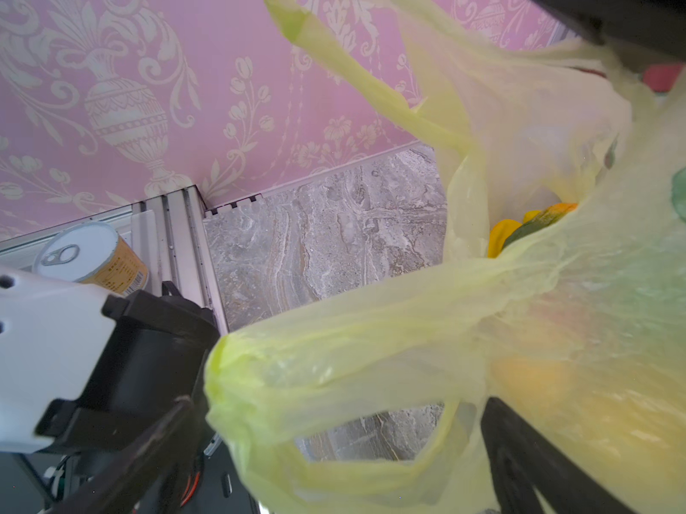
1. Is the surface at [315, 144] in excess of 65 centimeters from the lens? Reply YES or NO.
NO
2. For this photo, is the surface at [45, 383] or the surface at [15, 134] closer to the camera?
The surface at [45, 383]
3. the depth at the surface at [311, 254]?
~36.4 centimeters
